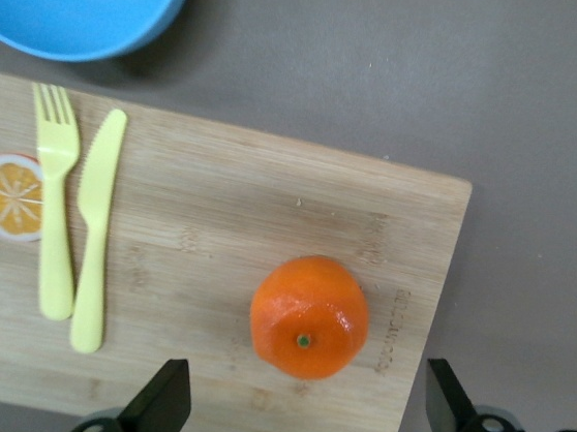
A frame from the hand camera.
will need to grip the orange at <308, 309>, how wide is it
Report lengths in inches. 2.8 inches
